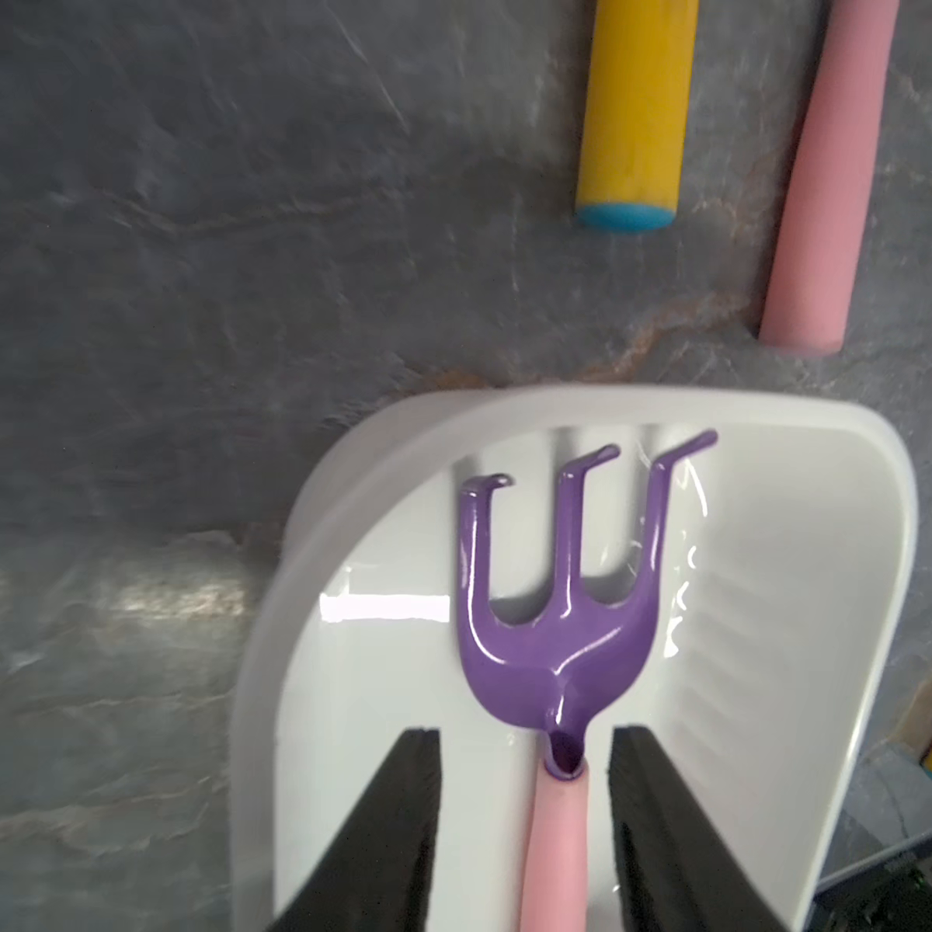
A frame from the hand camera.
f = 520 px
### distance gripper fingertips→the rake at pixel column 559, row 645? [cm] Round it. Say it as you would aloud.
Seven centimetres.

